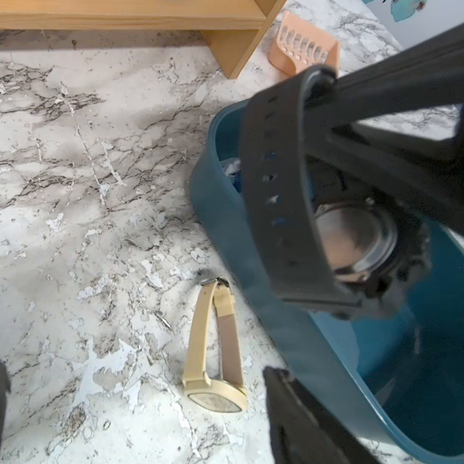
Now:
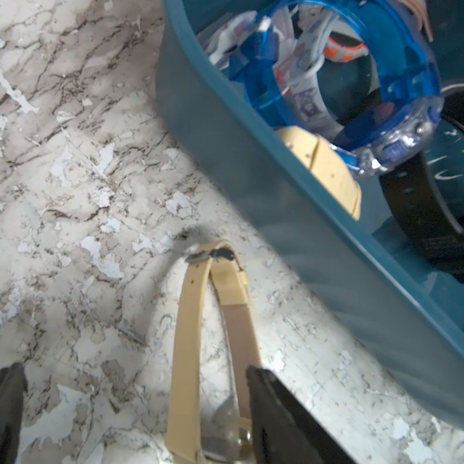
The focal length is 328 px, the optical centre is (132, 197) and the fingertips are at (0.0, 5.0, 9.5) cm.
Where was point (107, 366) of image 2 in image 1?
[148, 336]
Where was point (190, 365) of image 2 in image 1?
[200, 346]
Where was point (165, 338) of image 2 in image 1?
[183, 329]
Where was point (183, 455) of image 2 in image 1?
[196, 378]
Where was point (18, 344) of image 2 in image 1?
[99, 309]
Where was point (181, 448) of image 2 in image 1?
[195, 376]
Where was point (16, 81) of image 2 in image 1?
[116, 168]
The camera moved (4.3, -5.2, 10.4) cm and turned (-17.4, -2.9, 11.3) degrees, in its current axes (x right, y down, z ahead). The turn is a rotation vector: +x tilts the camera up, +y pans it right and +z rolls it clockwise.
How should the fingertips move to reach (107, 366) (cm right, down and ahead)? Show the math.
Match in image 1: (148, 336)
Lens distortion: small
With the camera's turn undone = (148, 336) rotated by (17.4, 2.9, -11.3) degrees = (179, 223)
Disparity in y = 223 - 366 = -143 px
Pixels from centre = 223 - 197 = 26 px
Depth = (focal length × move down - pixels from centre × move ahead) / disparity = (328 × (-5.2) - 26 × 10.4) / (-143) = (-1705.6 - 270.4) / (-143) = -1976 / (-143) = 13.8 cm
Right of the camera ≈ -1.1 cm
Down from the camera ≈ 6.7 cm
From the fingertips = (right, down, depth) - fingertips = (-1.1, 6.7, 13.8) - (0.0, 5.0, 9.5) = (-1.1, 1.7, 4.3) cm
If I closed now, would that point be between the fingertips? no
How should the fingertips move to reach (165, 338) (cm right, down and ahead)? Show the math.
Match in image 1: (183, 329)
Lens distortion: small
With the camera's turn undone = (183, 329) rotated by (17.4, 2.9, -11.3) degrees = (210, 211)
Disparity in y = 211 - 338 = -127 px
Pixels from centre = 211 - 197 = 14 px
Depth = (focal length × move down - pixels from centre × move ahead) / disparity = (328 × (-5.2) - 14 × 10.4) / (-127) = (-1705.6 - 145.6) / (-127) = -1851.2 / (-127) = 14.6 cm
Right of the camera ≈ 1.5 cm
Down from the camera ≈ 5.9 cm
From the fingertips = (right, down, depth) - fingertips = (1.5, 5.9, 14.6) - (0.0, 5.0, 9.5) = (1.5, 0.9, 5.1) cm
If I closed now, would that point be between the fingertips? no
